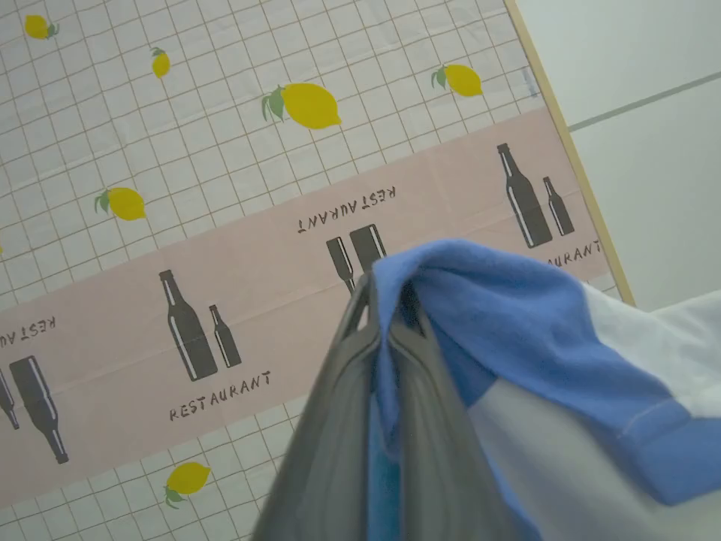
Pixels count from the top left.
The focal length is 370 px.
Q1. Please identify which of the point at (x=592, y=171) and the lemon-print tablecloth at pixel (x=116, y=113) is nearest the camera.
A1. The lemon-print tablecloth at pixel (x=116, y=113).

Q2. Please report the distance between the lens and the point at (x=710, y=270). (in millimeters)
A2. Around 768 millimeters.

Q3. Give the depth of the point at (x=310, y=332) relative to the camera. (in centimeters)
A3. Around 60 centimeters.

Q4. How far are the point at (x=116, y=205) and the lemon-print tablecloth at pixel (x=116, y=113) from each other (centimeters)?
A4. Around 15 centimeters.

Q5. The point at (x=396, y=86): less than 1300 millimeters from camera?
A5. Yes.

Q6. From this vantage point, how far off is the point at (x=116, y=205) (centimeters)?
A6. Around 58 centimeters.

